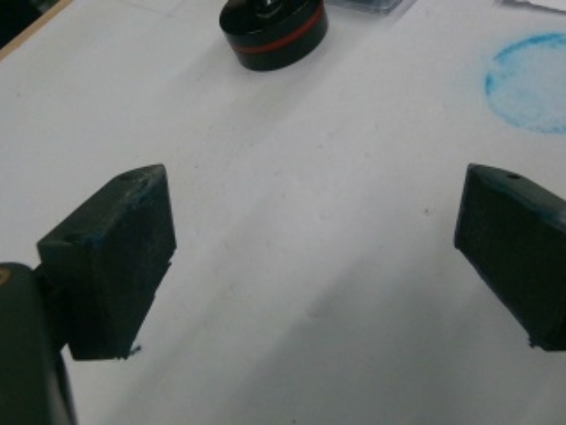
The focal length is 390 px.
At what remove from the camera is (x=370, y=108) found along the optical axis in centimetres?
15.8

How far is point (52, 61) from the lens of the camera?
302 millimetres

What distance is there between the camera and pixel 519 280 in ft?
0.262

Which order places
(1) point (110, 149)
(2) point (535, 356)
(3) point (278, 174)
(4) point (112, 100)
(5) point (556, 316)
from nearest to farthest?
(5) point (556, 316), (2) point (535, 356), (3) point (278, 174), (1) point (110, 149), (4) point (112, 100)

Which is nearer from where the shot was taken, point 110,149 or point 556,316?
point 556,316

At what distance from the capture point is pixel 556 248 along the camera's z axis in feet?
0.229

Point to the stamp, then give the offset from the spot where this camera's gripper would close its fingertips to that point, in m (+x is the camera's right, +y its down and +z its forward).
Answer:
[273,27], offset (-0.013, -0.081, 0.069)

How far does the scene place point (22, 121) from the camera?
10.51 inches

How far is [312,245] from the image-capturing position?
0.136 meters

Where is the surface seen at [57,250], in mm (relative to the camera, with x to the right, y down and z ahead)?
(-39, 7, 68)

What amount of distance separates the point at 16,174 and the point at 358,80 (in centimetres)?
20.6

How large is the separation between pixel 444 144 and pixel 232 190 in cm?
8.5

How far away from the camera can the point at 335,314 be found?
4.71 inches

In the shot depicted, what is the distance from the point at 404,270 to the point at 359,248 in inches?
0.64

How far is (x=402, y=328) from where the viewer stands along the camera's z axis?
0.110 meters

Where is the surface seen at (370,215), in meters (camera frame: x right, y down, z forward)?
(0.031, 0.001, 0.133)

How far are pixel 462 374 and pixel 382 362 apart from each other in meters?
0.021

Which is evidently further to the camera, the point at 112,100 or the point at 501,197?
the point at 112,100
